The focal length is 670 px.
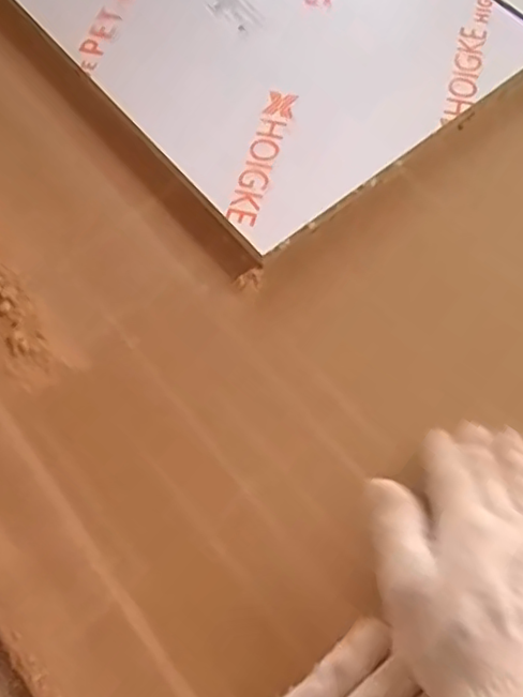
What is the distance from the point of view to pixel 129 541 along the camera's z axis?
451mm

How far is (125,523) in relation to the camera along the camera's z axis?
45.5 centimetres

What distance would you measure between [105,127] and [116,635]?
401mm

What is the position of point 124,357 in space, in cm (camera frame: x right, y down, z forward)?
(-9.9, 0.6, 49.0)

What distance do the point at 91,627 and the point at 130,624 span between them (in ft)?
0.077

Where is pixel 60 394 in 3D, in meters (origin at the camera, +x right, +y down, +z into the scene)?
(-0.145, 0.033, 0.489)

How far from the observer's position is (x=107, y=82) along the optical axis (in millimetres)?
587

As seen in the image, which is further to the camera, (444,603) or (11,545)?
(11,545)

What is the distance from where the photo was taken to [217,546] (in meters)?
0.451

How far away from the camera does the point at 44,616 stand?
0.429 m

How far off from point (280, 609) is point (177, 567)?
7.2cm

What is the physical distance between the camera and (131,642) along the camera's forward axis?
0.427m

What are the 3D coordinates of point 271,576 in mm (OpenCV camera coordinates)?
(7, 146, 440)

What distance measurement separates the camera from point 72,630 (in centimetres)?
42.7

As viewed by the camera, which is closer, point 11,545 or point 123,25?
point 11,545

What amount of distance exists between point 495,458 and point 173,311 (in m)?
0.248

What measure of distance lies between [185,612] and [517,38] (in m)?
0.540

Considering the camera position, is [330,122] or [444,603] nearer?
[444,603]

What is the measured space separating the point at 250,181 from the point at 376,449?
0.230 meters

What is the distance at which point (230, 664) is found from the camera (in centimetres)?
41.8

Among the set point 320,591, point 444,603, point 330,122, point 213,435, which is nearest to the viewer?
point 444,603

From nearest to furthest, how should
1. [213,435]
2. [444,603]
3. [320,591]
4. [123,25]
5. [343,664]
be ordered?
[444,603], [343,664], [320,591], [213,435], [123,25]

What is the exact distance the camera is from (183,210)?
21.42 inches
